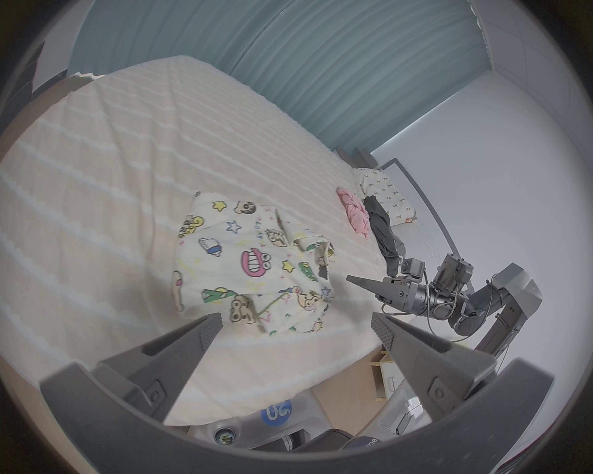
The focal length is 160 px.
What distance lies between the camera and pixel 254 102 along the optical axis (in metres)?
0.708

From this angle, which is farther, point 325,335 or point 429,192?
point 429,192

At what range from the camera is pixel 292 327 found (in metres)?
0.265

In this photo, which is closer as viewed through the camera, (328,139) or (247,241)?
(247,241)

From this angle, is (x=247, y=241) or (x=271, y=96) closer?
(x=247, y=241)

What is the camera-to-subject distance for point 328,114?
1270 millimetres

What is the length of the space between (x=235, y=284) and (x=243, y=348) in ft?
0.317

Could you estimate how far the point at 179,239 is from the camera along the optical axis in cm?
19.0

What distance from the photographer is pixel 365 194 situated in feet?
4.249

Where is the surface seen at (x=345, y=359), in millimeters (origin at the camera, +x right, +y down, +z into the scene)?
(117, 290, 314)

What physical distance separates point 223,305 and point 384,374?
4.425ft

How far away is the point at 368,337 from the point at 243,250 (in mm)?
451

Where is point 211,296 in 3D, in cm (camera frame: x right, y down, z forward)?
(-10.3, 7.2, 17.6)

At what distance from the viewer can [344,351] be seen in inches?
12.71

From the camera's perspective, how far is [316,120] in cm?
132.3

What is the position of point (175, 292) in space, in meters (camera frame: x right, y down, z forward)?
(-0.146, 0.067, 0.161)

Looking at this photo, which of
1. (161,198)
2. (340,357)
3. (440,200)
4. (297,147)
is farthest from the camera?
(440,200)

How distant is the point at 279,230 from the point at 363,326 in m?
0.376

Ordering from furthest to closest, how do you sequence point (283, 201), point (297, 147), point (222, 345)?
point (297, 147) → point (283, 201) → point (222, 345)

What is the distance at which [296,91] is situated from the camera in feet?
3.441

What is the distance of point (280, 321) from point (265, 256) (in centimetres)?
10.3

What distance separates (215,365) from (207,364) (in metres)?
0.011

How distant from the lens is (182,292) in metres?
0.163
